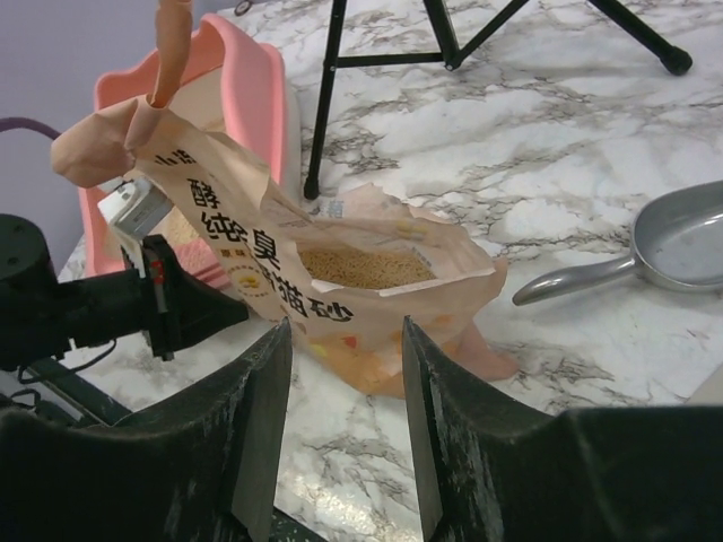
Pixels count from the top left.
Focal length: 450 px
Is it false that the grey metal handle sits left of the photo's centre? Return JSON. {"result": "yes"}
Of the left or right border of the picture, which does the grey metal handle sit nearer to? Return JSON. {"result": "right"}
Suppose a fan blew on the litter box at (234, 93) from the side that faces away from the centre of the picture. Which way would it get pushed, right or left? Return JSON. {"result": "right"}
